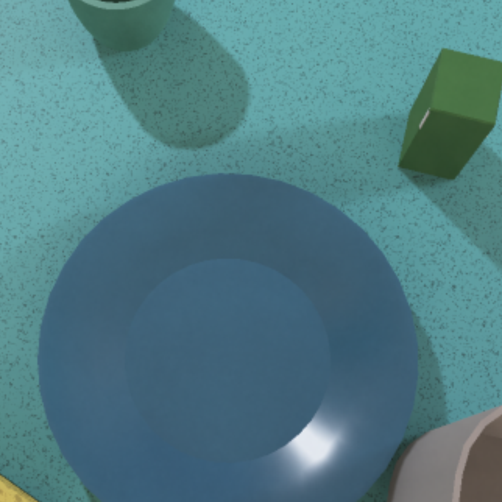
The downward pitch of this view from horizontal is 73 degrees.
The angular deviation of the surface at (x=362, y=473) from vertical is 64 degrees.
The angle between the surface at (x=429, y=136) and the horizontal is 90 degrees.
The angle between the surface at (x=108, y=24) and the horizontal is 86 degrees.
